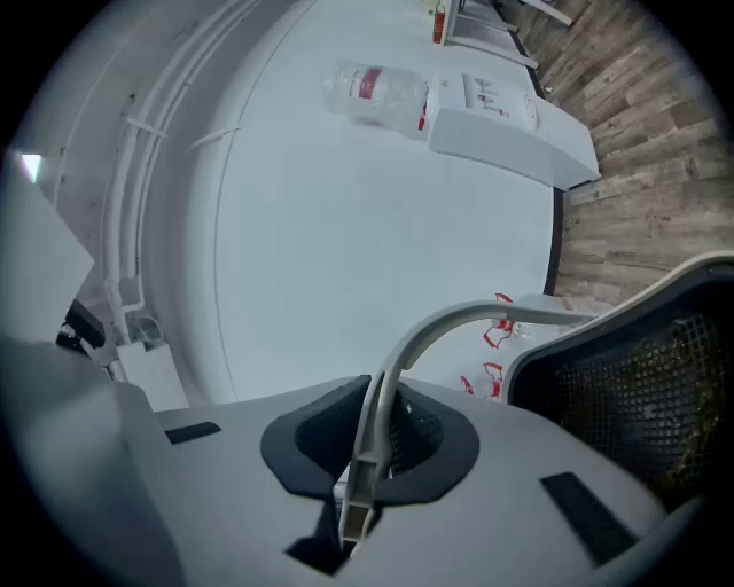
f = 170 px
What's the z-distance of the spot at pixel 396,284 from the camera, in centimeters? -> Its depth is about 79 cm.
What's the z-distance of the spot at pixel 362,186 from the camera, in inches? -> Roughly 29 in from the viewpoint.
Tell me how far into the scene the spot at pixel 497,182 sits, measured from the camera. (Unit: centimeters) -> 65 cm.
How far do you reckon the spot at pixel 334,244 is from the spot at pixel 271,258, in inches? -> About 15 in.
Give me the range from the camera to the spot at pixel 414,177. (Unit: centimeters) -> It's 70 cm away.
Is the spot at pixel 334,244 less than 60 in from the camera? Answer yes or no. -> Yes
